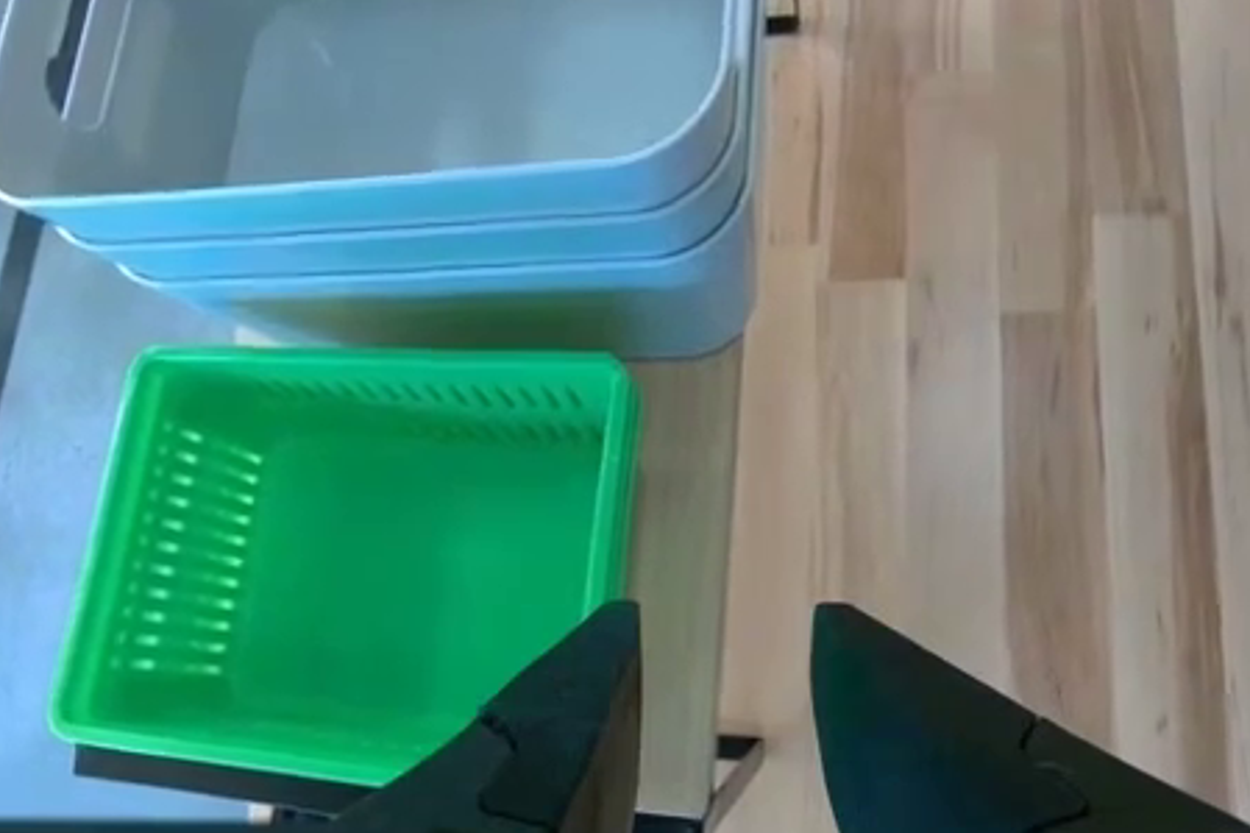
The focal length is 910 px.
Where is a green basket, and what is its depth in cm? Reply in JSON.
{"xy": [360, 539], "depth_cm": 31.1}
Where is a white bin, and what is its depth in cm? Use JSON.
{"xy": [293, 107], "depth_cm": 31.2}
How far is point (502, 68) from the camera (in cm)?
30.0
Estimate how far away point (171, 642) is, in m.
0.279
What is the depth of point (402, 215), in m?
0.212
